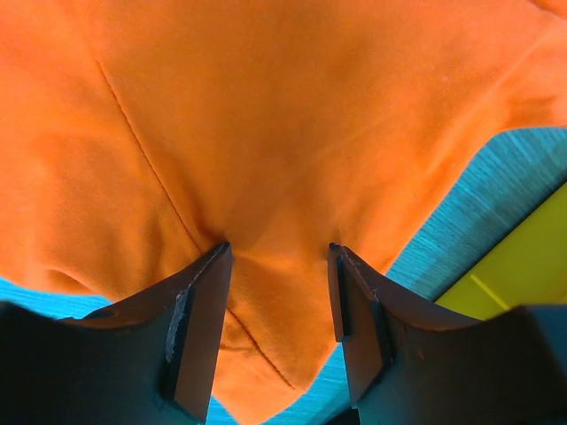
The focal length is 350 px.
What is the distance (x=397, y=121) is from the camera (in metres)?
0.139

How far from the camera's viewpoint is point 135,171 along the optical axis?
0.384ft

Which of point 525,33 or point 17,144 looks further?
point 525,33

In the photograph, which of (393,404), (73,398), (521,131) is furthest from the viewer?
(521,131)

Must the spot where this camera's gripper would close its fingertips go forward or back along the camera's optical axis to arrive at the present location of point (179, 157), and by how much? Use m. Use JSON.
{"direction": "back", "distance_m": 0.030}

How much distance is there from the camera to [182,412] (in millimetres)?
87

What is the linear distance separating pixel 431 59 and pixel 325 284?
0.351 feet

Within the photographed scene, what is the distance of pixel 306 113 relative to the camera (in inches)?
4.97

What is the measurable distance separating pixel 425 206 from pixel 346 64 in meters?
0.079

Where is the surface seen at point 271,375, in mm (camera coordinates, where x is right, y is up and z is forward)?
(-7, -84, 177)

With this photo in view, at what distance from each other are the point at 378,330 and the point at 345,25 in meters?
0.094

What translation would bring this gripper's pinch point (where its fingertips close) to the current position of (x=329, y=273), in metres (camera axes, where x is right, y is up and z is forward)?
(0.023, -0.010, 0.008)

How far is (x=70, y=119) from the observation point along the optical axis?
0.103 metres

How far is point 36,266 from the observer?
115 mm

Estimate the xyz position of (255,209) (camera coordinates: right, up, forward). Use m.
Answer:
(-0.012, 0.001, 0.138)

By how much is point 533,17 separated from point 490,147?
0.058 m

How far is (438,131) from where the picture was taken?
0.144 meters

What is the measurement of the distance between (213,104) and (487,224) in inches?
6.85

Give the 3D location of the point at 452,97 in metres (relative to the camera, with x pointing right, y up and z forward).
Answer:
(0.067, 0.046, 0.138)

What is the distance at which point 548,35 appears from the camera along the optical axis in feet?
0.446

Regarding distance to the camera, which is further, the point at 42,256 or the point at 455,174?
the point at 455,174

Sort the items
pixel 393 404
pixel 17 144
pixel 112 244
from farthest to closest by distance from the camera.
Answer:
pixel 112 244, pixel 17 144, pixel 393 404

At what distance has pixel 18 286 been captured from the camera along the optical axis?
0.428 ft

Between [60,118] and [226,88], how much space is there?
5.0 cm

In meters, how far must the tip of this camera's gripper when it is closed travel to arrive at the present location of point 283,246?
0.004

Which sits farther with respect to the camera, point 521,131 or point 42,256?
point 521,131

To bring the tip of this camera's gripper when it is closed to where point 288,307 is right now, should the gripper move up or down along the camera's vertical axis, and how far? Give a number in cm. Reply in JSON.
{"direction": "down", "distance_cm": 2.8}
